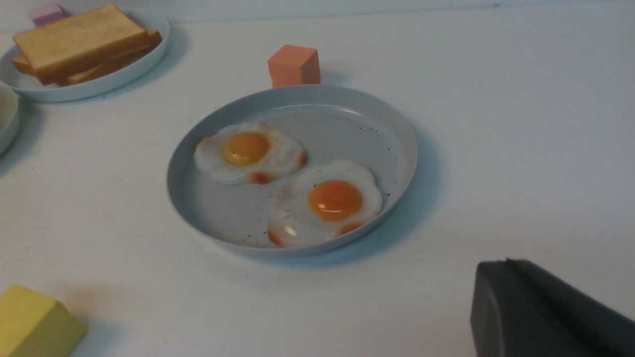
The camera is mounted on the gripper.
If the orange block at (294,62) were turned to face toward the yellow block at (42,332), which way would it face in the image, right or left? Left.
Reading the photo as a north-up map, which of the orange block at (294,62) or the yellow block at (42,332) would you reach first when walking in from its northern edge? The orange block.
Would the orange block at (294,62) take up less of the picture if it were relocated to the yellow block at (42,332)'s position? No.
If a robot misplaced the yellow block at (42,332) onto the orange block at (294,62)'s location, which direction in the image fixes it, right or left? Left.
